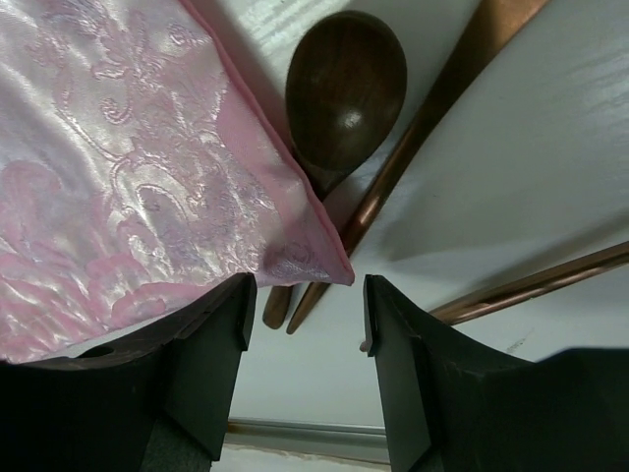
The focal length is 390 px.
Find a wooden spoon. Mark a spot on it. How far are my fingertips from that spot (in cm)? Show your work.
Where the fingertips would meet: at (308, 282), depth ≈ 14.9 cm
Wooden spoon: at (346, 83), depth ≈ 9.5 cm
Ahead = object depth − fingertip depth = 9.5 − 14.9 = -5.4 cm
Right of the fingertips ≈ 1.2 cm
Down from the fingertips ≈ -5.6 cm
Straight-line distance = √(ahead² + right² + down²) = √((-5.4)² + 1.2² + (-5.6)²) = 7.9 cm
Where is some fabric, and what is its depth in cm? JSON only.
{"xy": [149, 189], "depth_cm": 15.0}
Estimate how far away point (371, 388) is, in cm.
22.6
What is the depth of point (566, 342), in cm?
15.1
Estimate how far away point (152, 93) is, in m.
0.125
